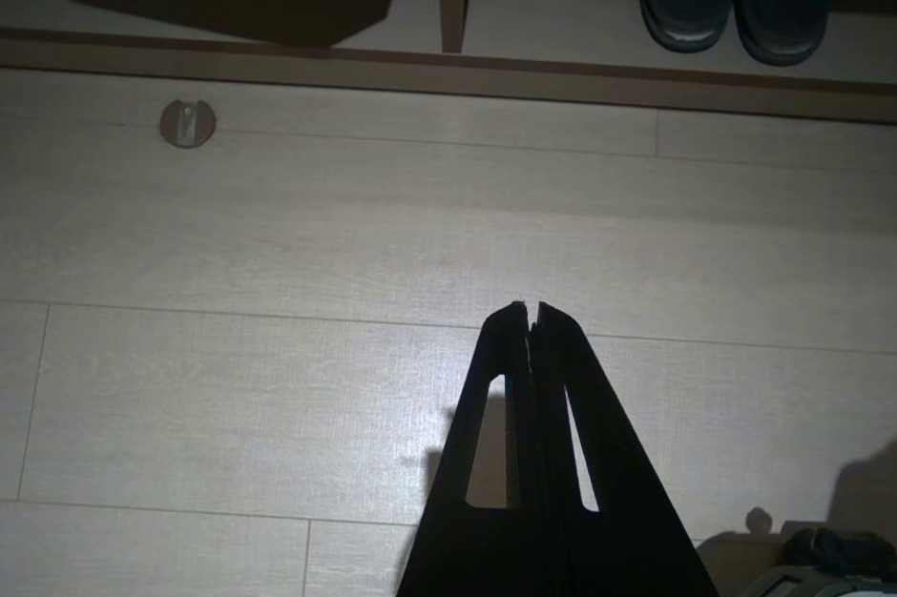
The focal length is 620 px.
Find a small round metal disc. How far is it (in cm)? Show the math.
Position in the image: (187, 120)
Edge pixels: (160, 124), (215, 124)
Apparent span = 215 - 160 = 55 px
True span ≈ 5.8 cm
Distance = focal length · true span / apparent span = 620 · 5.8 / 55 = 65.4 cm
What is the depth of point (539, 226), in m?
0.65
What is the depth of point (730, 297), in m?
0.64
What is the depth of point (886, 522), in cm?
61.2
